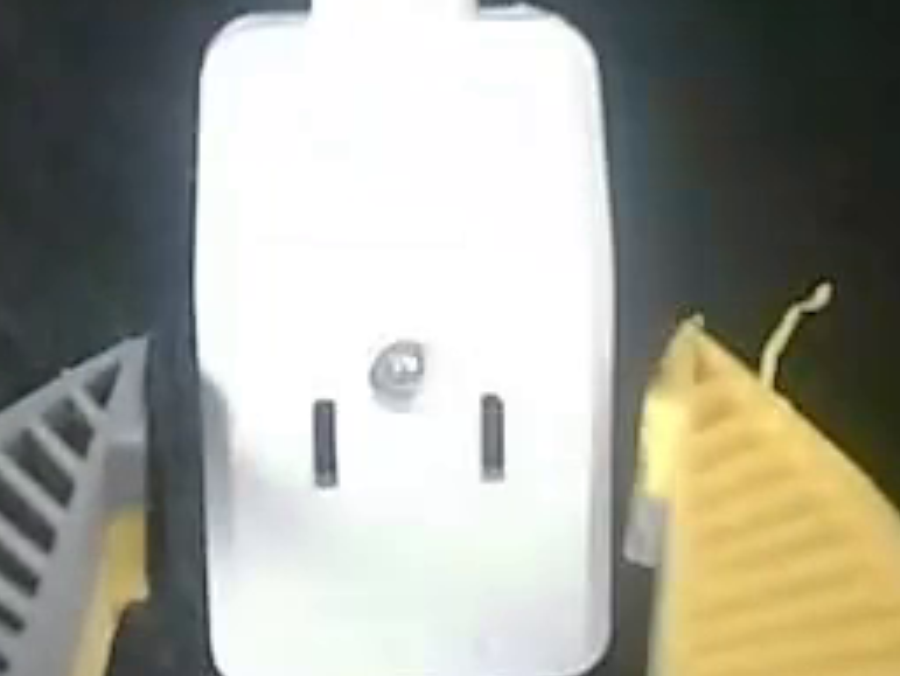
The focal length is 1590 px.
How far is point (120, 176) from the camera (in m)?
0.138
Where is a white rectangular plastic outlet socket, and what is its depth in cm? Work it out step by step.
Pixel: (404, 155)
Opposite edges: (197, 302), (611, 302)
Size in pixels = 611 - 197 = 414 px
True size ~ 3.0 cm
Depth = focal length * true size / size in pixels = 1590 * 3.0 / 414 = 11.5 cm
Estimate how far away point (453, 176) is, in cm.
11.4
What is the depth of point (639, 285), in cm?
14.1
